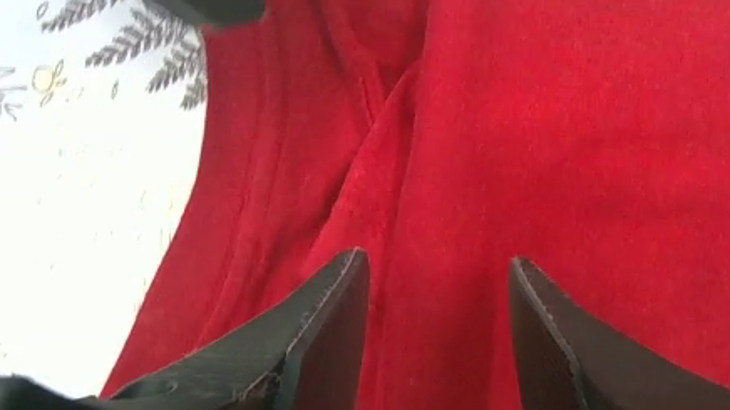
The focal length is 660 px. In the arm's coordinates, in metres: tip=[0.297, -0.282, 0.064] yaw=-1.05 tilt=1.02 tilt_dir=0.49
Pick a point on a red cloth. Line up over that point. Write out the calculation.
Red cloth: at (677, 74)
Where the gripper would land: (430, 270)
Gap right in the image ≈ 0.067 m
Gap up in the image ≈ 0.054 m
Image right, in the arm's axes = (cos(yaw), sin(yaw)) = (cos(-1.05), sin(-1.05)) = (0.498, -0.867)
Image up, in the arm's axes = (-sin(yaw), cos(yaw)) = (0.867, 0.498)
Move = gap right × image right + gap up × image up = 0.067 × (0.498, -0.867) + 0.054 × (0.867, 0.498) = (0.080, -0.031) m
New position = tip + move = (0.297, -0.282) + (0.080, -0.031) = (0.377, -0.313) m
Length of the move = √(0.080² + (-0.031)²) = 0.086 m
Lined up already (within 0.02 m)? 0.086 ≥ 0.02, so no
